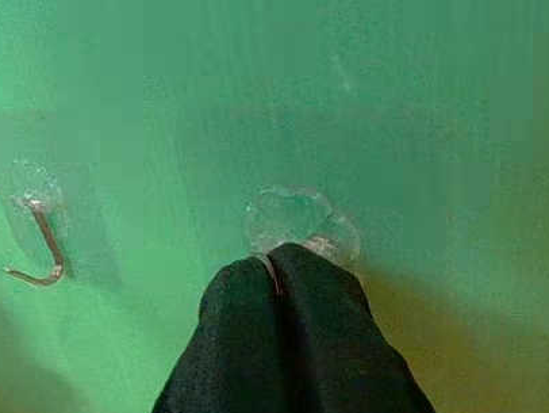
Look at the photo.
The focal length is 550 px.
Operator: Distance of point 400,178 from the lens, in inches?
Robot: 3.5 inches
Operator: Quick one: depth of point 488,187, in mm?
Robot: 82 millimetres
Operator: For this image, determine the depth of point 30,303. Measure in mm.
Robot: 199 millimetres
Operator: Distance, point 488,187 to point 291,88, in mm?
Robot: 35 millimetres
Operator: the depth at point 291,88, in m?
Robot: 0.093 metres
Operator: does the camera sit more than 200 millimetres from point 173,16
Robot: no
